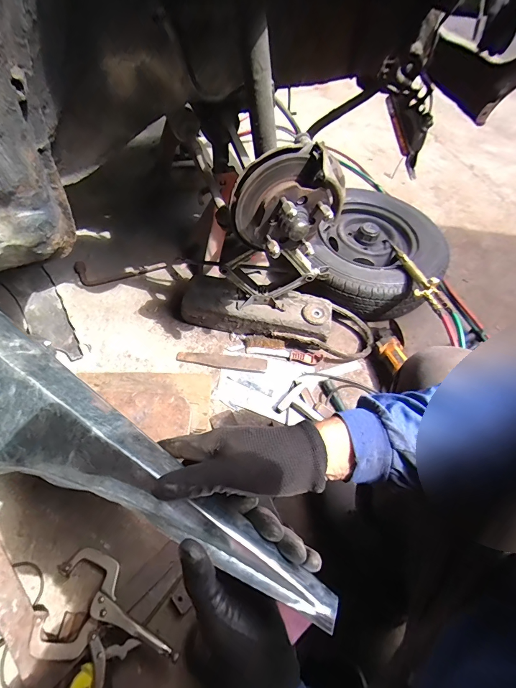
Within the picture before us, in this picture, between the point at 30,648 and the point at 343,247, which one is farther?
the point at 343,247

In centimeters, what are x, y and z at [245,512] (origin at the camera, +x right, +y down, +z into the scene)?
(-1.2, 16.3, 32.4)

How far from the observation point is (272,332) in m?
0.97

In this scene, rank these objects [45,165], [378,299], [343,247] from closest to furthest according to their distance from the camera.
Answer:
[45,165] → [378,299] → [343,247]

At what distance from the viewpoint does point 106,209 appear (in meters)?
1.40

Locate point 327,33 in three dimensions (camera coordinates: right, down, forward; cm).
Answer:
(13.8, -61.5, 66.3)

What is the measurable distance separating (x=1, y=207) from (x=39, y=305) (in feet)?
2.18

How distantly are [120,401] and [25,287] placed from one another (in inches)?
28.39

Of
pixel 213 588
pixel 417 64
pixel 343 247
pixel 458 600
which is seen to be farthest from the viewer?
pixel 343 247

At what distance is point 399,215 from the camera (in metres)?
1.22

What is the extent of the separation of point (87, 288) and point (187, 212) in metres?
0.47

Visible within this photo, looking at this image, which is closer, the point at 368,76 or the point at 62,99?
the point at 62,99

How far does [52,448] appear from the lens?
346mm

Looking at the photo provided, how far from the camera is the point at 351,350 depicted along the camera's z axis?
3.473ft

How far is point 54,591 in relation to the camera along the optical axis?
638mm

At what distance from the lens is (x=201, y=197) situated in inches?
38.21

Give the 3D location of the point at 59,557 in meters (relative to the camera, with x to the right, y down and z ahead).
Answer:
(-0.399, 0.428, 0.672)

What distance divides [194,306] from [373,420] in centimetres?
71.4

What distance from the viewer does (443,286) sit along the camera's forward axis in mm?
1182

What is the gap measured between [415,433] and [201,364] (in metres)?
0.70

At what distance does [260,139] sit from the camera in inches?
24.08

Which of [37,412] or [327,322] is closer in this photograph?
[37,412]

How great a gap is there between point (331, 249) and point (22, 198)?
0.87 m
